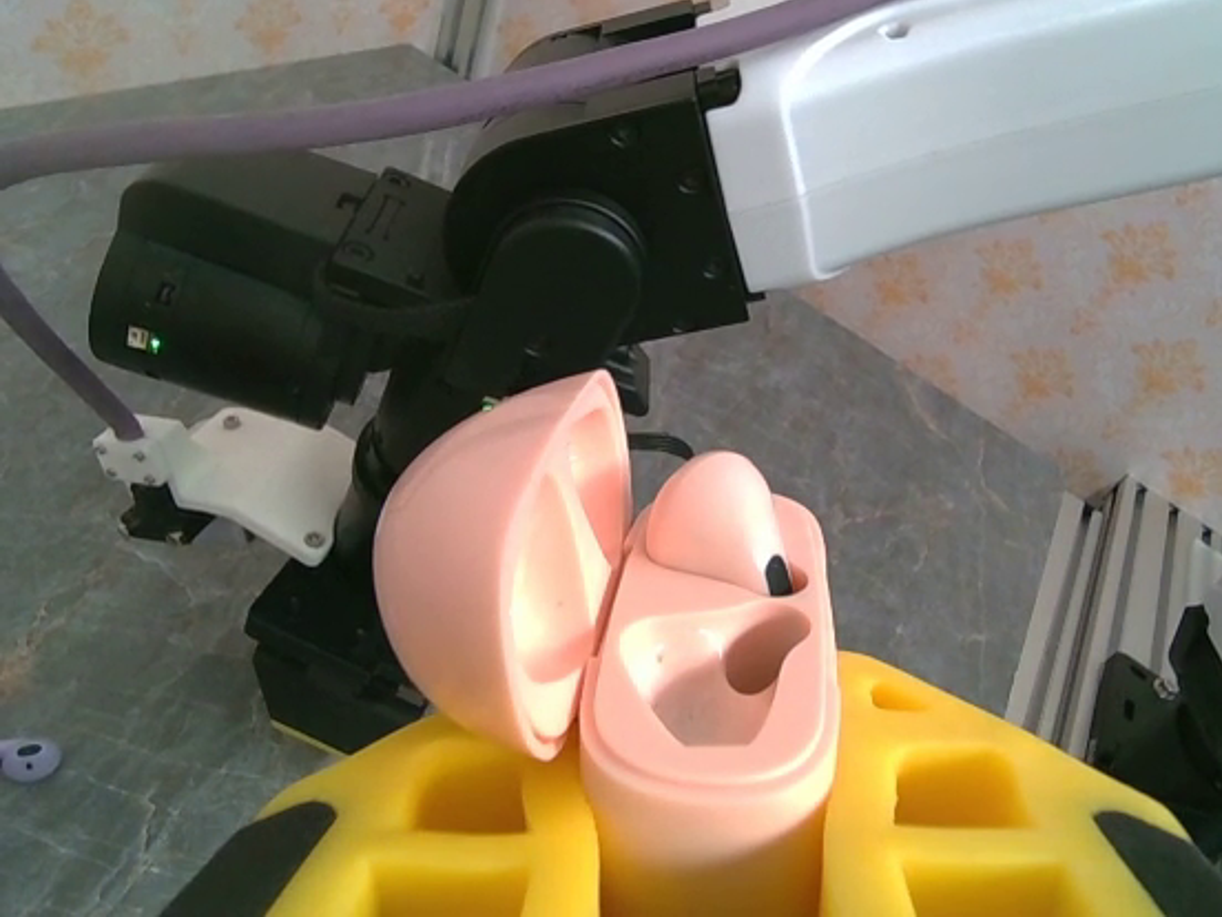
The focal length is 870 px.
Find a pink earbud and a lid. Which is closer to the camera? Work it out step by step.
Pink earbud: pixel (711, 528), depth ≈ 8.3 cm
Lid: pixel (499, 541), depth ≈ 6.0 cm
Compare the depths: 6.0 < 8.3
Closer to the camera: lid
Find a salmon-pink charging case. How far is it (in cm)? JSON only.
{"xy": [534, 612], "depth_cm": 6.9}
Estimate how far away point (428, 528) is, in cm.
6.3
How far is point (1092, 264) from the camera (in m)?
0.67
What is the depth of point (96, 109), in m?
0.58
